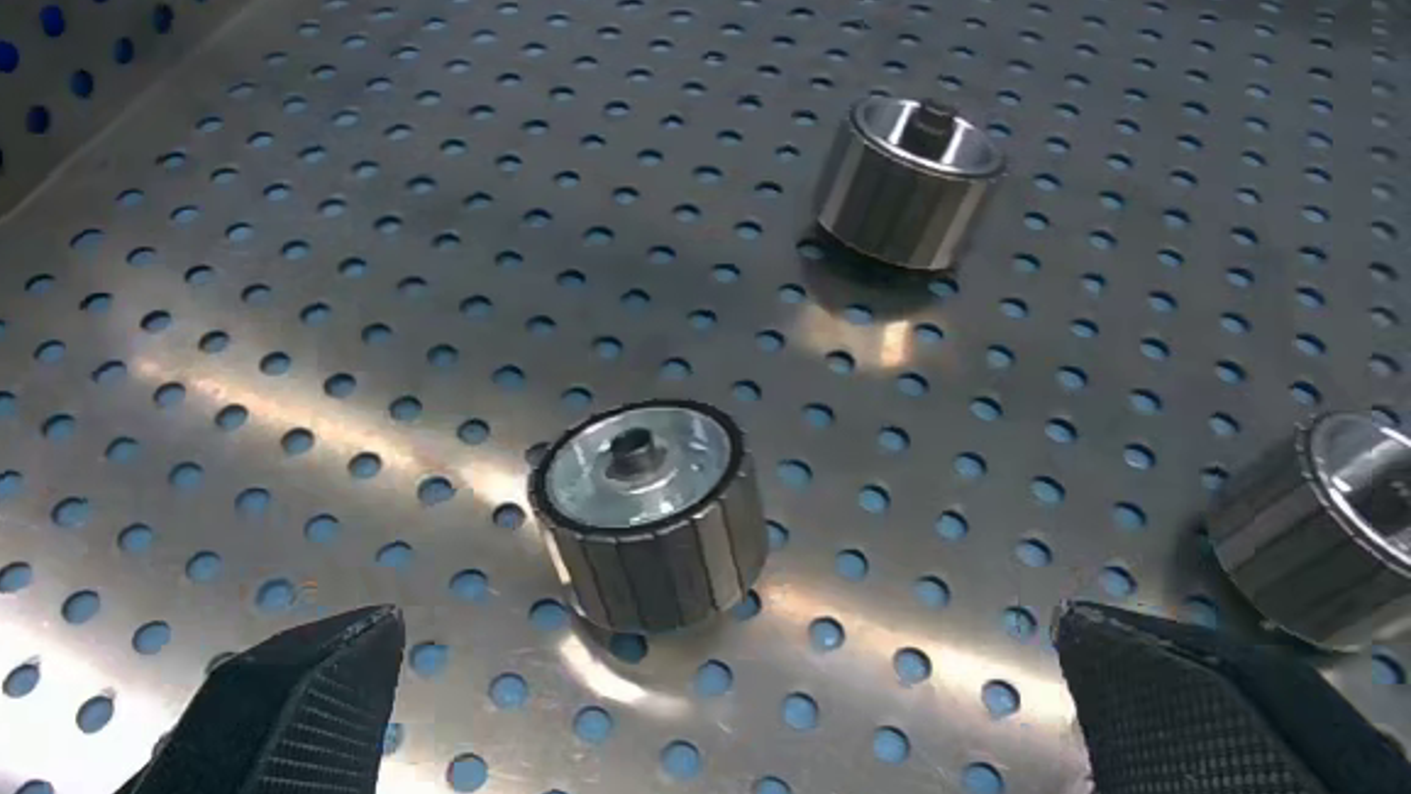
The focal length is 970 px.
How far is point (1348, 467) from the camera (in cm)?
17.7
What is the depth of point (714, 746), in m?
0.167
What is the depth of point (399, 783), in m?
0.162
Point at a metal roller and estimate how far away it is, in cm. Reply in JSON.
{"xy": [643, 492], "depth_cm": 15.9}
